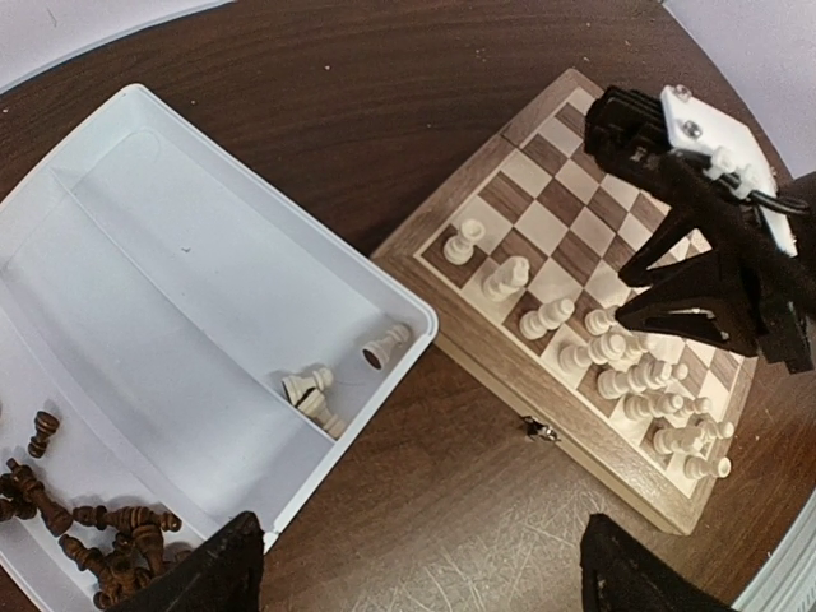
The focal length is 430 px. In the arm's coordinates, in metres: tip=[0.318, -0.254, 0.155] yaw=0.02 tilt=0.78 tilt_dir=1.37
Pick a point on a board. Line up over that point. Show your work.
Board: pixel (548, 207)
Where the gripper would land: (368, 494)
Error right in the image ≈ 0.111 m
Error up in the image ≈ 0.183 m
Image right, in the arm's axes = (cos(yaw), sin(yaw)) = (cos(0.02), sin(0.02)) = (1.000, 0.020)
Image up, in the arm's axes = (-sin(yaw), cos(yaw)) = (-0.020, 1.000)
Move = error right × image right + error up × image up = 0.111 × (1.000, 0.020) + 0.183 × (-0.020, 1.000) = (0.107, 0.185) m
New position = tip + move = (0.318, -0.254) + (0.107, 0.185) = (0.425, -0.069) m
Length of the move = √(0.107² + 0.185²) = 0.214 m
Lined up to begin with (within 0.02 m)? 0.214 ≥ 0.02, so no
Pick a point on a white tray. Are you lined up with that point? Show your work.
White tray: pixel (168, 286)
Where the gripper would land: (368, 494)
Error right in the image ≈ -0.128 m
Error up in the image ≈ 0.112 m
Image right, in the arm's axes = (cos(yaw), sin(yaw)) = (cos(0.02), sin(0.02)) = (1.000, 0.020)
Image up, in the arm's axes = (-sin(yaw), cos(yaw)) = (-0.020, 1.000)
Move = error right × image right + error up × image up = -0.128 × (1.000, 0.020) + 0.112 × (-0.020, 1.000) = (-0.130, 0.109) m
New position = tip + move = (0.318, -0.254) + (-0.130, 0.109) = (0.188, -0.145) m
Length of the move = √((-0.130)² + 0.109²) = 0.170 m
Lined up (within 0.02 m)? 0.170 ≥ 0.02, so no
